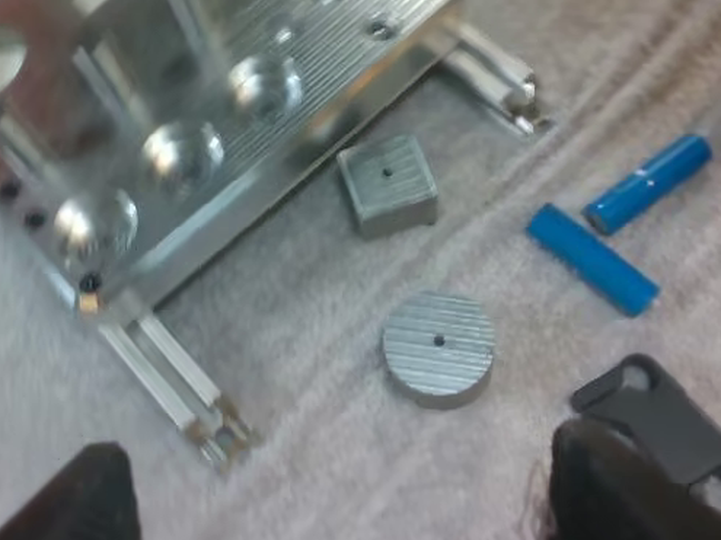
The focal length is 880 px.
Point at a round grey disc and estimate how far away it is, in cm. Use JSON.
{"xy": [439, 350], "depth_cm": 39.4}
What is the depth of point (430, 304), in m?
0.40
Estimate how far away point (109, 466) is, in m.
0.10
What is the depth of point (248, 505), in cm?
40.4
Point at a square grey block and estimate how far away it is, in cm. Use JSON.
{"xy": [388, 185], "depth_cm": 43.0}
